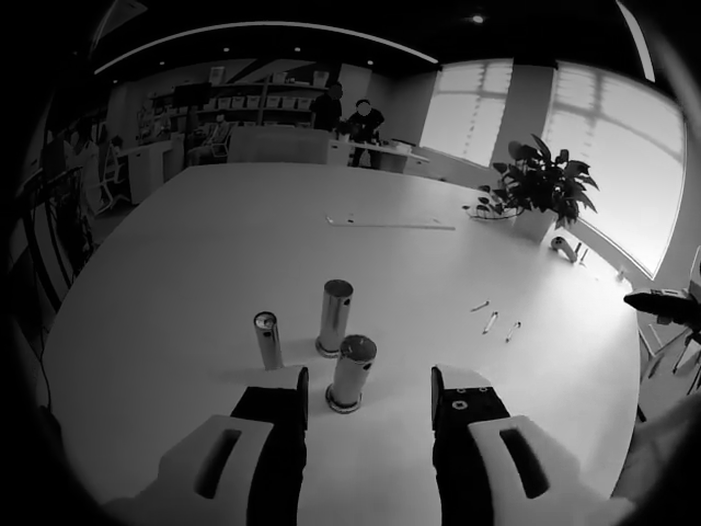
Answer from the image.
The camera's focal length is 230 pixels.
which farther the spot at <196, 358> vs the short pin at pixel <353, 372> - The spot at <196, 358>.
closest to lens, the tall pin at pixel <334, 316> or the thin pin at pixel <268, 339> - The thin pin.
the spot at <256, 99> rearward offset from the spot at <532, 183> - 2790 mm.
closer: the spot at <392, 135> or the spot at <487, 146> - The spot at <487, 146>.
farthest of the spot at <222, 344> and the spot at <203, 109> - The spot at <203, 109>.
